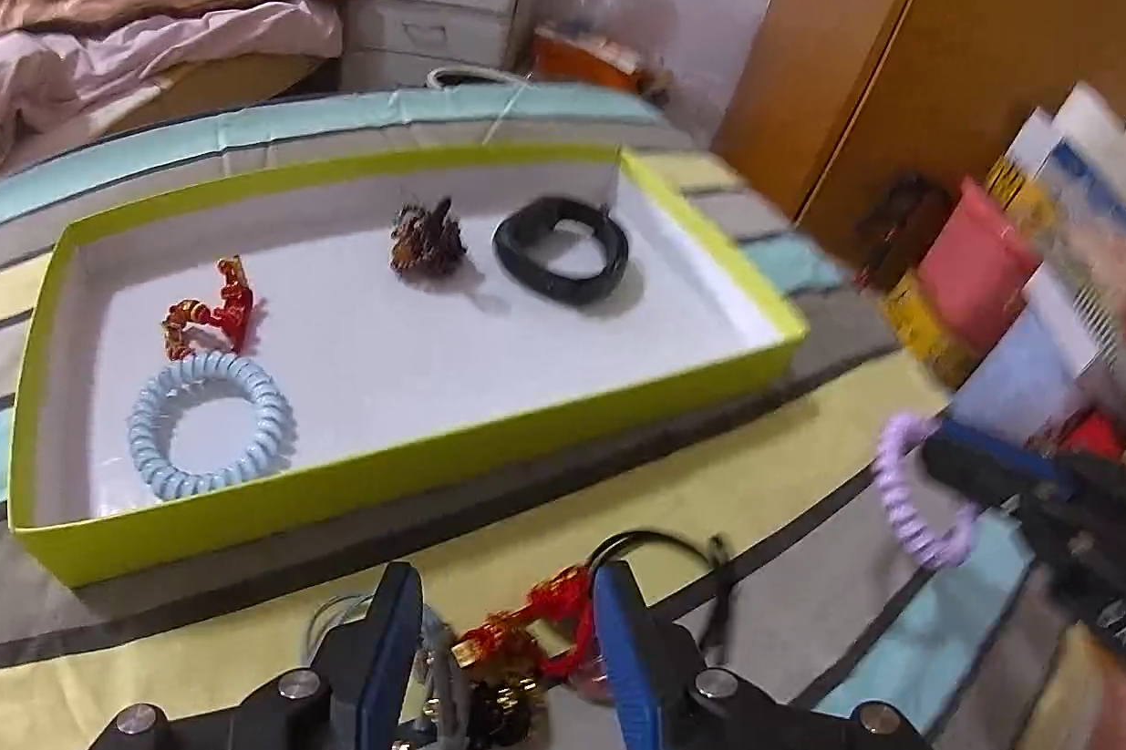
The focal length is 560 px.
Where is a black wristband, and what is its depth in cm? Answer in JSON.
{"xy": [542, 215], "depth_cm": 24.3}
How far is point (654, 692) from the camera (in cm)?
7.7
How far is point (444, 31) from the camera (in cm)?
99.3
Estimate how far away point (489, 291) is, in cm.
22.5
